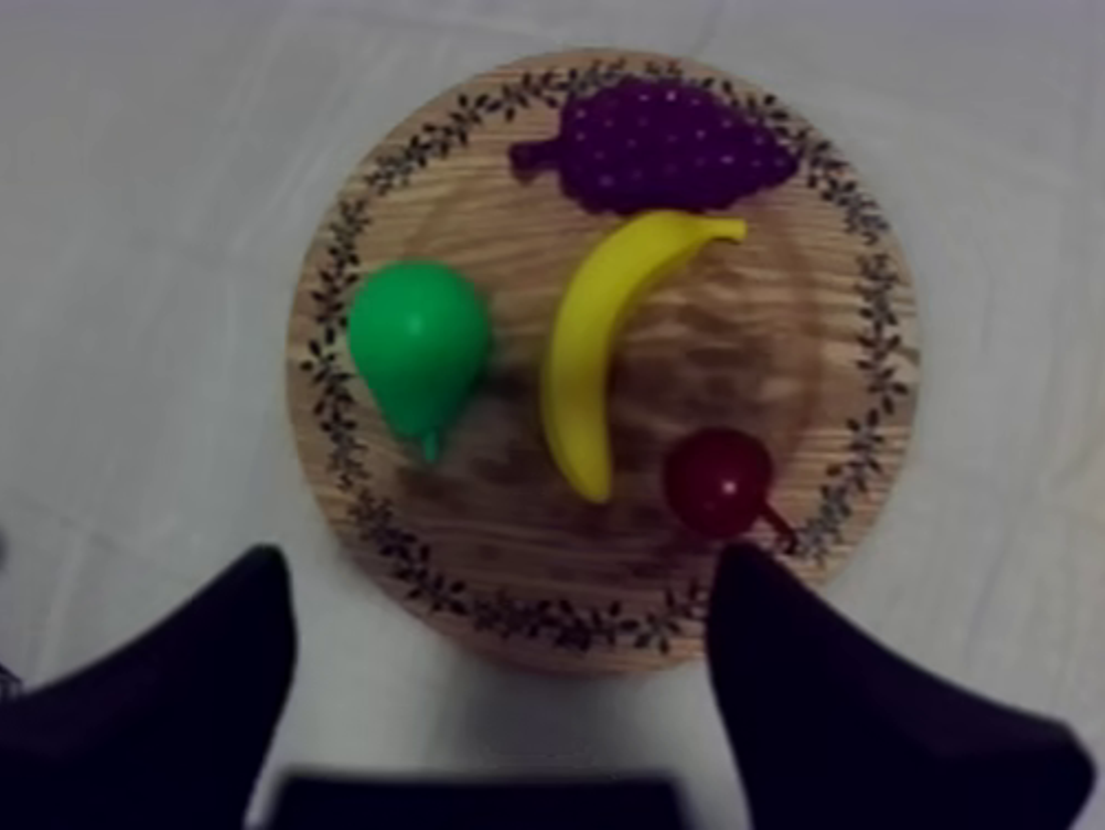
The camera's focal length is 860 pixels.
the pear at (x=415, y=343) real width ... 2.5 inches.
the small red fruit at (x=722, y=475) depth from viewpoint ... 13.7 inches.
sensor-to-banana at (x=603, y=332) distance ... 14.6 inches.
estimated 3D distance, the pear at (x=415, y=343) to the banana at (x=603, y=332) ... 3.2 inches.
